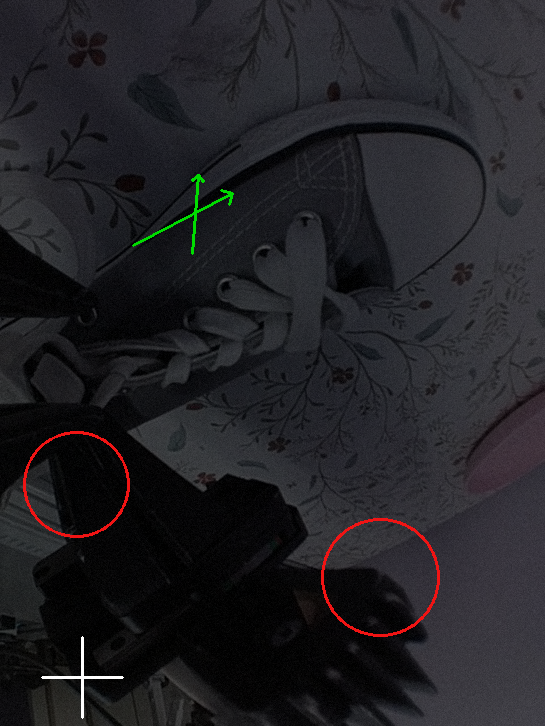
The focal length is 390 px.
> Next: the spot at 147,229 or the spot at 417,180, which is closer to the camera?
spot at 417,180
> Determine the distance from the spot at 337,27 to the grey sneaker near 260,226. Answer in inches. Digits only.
3.4
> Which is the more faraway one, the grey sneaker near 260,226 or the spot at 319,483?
spot at 319,483
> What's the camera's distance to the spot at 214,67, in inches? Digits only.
4.2
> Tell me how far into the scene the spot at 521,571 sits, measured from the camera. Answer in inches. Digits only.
19.9
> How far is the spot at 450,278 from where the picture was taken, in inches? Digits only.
8.0
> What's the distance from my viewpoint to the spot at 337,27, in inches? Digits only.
4.1
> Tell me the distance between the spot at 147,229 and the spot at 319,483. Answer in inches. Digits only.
10.7
